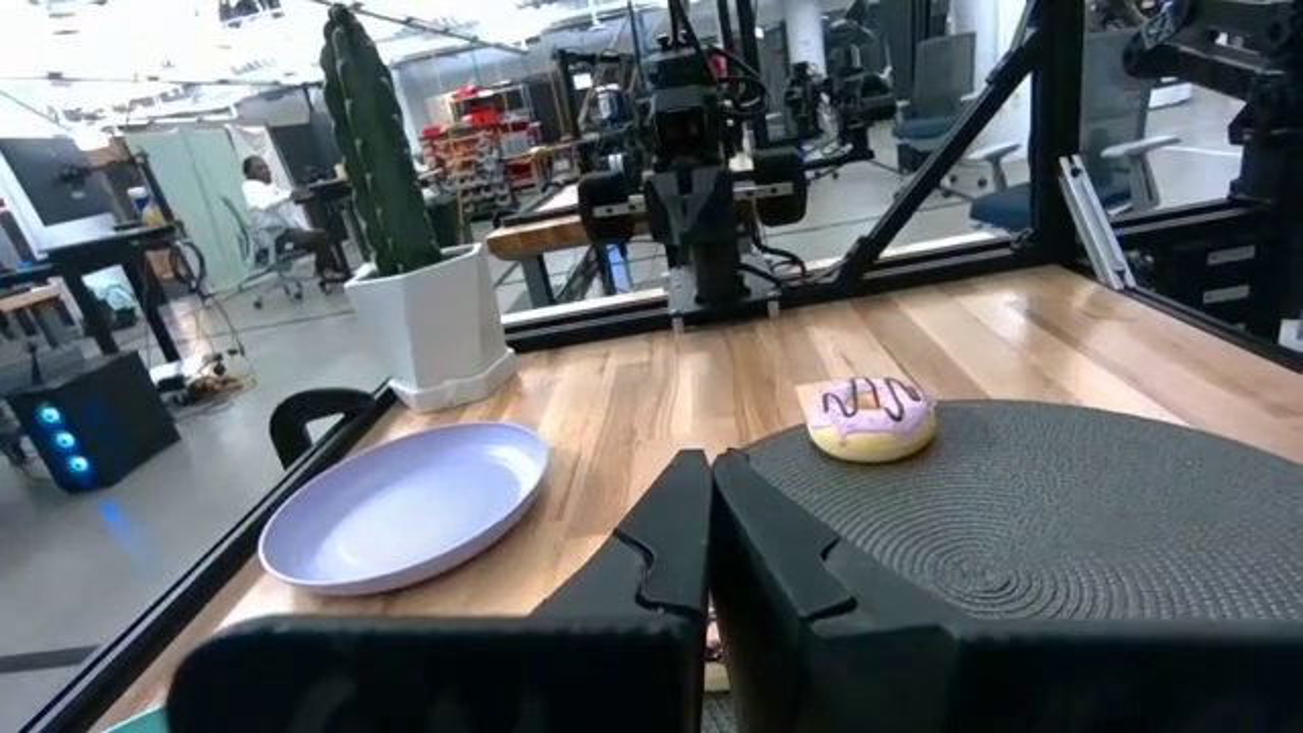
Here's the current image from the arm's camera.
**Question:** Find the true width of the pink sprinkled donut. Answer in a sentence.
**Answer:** The physical width of the pink sprinkled donut comes out to 0.078 metres.

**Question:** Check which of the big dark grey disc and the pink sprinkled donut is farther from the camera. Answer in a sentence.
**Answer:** Measured from the camera, the farther of the big dark grey disc and the pink sprinkled donut is the pink sprinkled donut.

